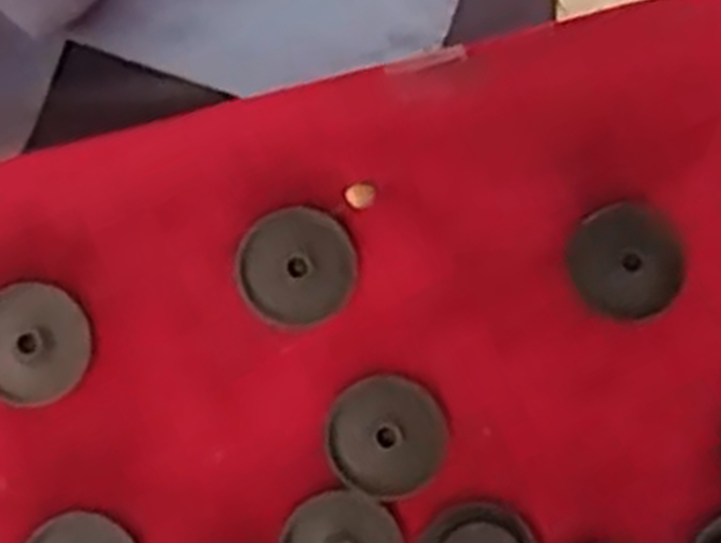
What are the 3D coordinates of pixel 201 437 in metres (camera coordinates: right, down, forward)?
(-0.044, 0.046, 0.337)

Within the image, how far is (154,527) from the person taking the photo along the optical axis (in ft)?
1.08

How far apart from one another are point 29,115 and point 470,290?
0.24 meters

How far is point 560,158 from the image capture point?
1.182 feet

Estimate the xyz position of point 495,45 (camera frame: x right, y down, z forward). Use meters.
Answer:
(0.040, -0.067, 0.365)

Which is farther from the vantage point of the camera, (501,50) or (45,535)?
(501,50)

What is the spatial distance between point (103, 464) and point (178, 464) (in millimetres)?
21

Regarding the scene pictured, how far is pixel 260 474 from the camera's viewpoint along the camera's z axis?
13.30 inches

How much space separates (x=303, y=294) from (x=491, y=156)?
0.07 meters

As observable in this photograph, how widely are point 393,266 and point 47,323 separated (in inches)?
3.89

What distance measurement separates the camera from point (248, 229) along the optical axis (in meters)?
0.34

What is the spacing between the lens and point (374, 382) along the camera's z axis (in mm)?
344

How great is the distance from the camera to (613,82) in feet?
1.19

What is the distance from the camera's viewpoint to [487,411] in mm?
348

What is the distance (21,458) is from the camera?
13.10 inches

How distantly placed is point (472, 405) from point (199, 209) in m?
0.09

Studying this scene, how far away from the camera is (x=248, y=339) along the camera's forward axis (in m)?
0.34

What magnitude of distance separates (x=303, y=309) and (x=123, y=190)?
0.06m

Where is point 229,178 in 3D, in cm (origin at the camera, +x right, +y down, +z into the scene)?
(-3.7, -2.6, 34.6)
